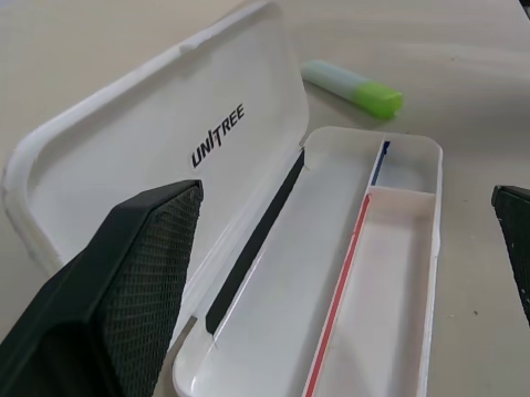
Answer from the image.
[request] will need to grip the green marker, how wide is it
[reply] 2.3 cm.
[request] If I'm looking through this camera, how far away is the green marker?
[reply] 33.3 cm.
